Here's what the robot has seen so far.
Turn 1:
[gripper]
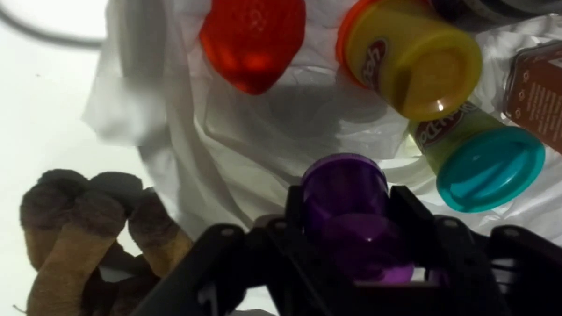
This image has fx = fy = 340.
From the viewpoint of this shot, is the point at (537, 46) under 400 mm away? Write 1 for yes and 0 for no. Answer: 1
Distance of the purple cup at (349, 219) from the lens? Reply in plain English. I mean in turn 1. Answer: Looks like 128 mm.
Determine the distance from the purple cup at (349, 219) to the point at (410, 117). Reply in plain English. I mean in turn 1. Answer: They're about 51 mm apart.
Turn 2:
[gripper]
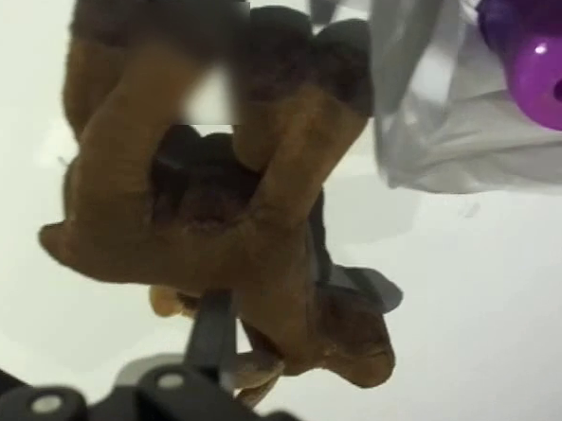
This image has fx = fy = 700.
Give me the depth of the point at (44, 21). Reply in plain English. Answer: Looks like 264 mm.
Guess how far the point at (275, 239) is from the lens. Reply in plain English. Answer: The point at (275, 239) sits about 275 mm away.
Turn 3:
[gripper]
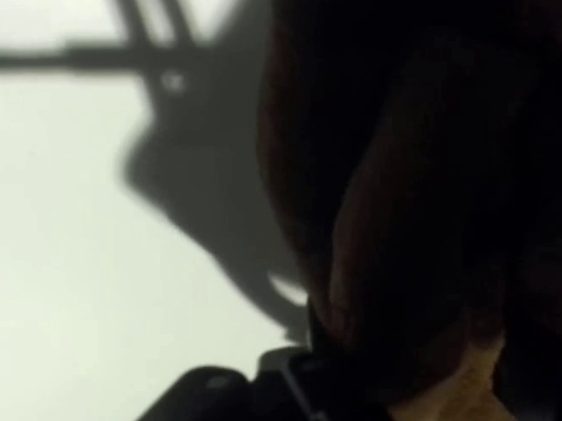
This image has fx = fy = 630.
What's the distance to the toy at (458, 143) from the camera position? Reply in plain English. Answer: Roughly 103 mm.
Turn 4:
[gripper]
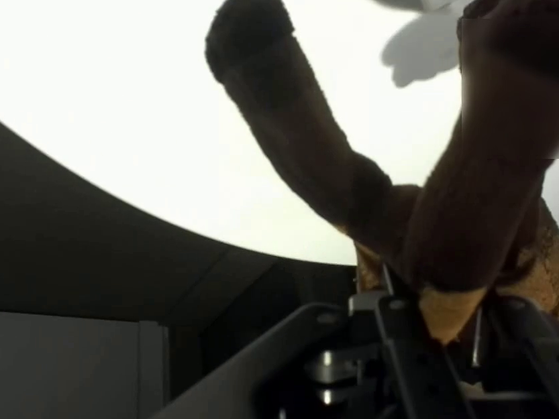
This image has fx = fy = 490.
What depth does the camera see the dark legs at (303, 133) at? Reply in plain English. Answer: Its depth is about 142 mm.
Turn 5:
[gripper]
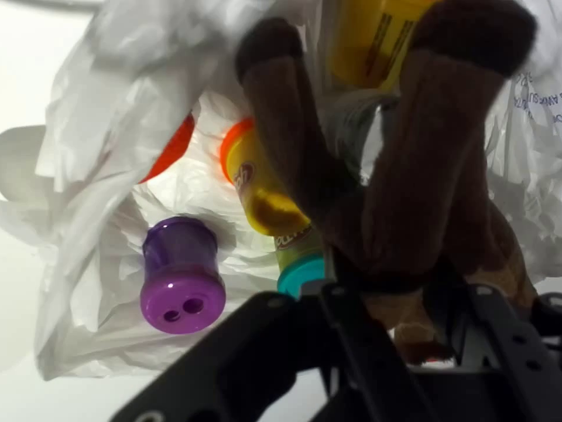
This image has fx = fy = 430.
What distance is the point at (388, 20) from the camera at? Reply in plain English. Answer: Looks like 181 mm.
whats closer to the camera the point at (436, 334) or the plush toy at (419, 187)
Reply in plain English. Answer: Pretty sure it's the plush toy at (419, 187).
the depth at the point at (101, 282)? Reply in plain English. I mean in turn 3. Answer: It's 181 mm away.
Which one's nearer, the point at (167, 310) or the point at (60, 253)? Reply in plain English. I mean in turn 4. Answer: the point at (60, 253)
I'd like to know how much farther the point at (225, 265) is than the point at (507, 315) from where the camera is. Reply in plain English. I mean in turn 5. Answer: Estimated 186 mm.
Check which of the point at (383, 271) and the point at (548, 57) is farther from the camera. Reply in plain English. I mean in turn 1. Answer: Farther: the point at (548, 57)
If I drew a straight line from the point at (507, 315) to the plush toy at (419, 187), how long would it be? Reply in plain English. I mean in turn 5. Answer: They're about 41 mm apart.
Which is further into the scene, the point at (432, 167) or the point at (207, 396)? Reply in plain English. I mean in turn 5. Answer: the point at (432, 167)
